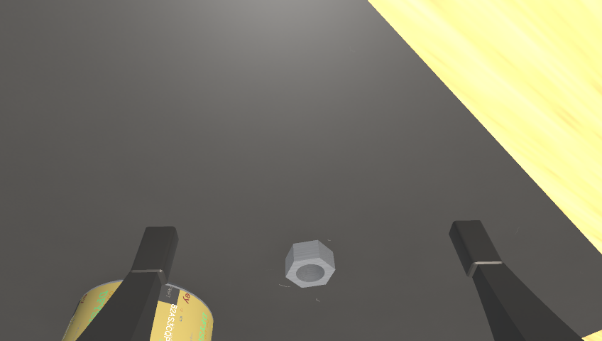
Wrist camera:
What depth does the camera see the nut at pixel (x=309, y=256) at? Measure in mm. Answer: 169 millimeters.
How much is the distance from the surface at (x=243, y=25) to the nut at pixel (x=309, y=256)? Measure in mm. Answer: 97 millimeters.
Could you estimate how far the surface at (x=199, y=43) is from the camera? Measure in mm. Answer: 118 millimeters.
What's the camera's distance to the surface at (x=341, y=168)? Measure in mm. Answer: 150 millimeters.
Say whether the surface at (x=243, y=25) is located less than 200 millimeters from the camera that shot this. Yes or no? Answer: Yes.
